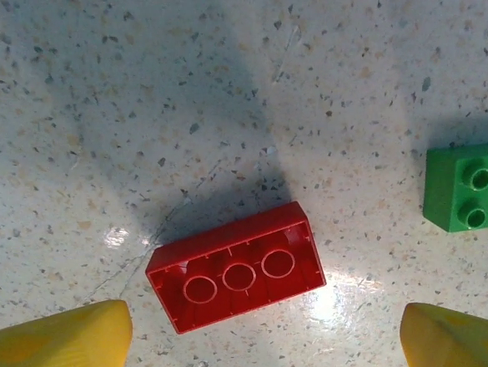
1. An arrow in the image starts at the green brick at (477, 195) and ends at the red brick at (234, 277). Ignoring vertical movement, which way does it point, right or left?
left
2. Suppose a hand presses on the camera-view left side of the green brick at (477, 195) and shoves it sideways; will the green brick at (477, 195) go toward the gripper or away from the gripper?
away from the gripper
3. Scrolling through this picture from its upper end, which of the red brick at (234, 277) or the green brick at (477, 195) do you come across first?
the green brick
